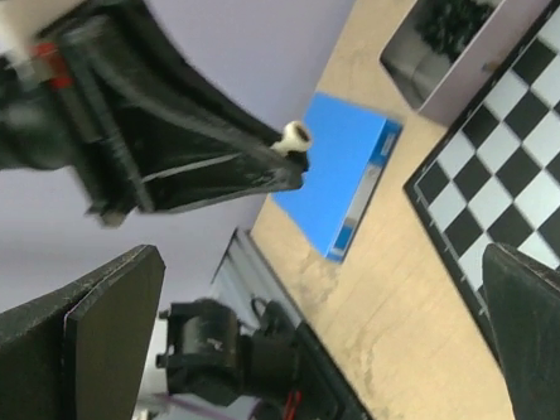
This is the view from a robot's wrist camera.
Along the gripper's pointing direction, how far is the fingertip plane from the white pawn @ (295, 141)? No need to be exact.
~4 in
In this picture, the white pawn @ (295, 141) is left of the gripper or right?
left
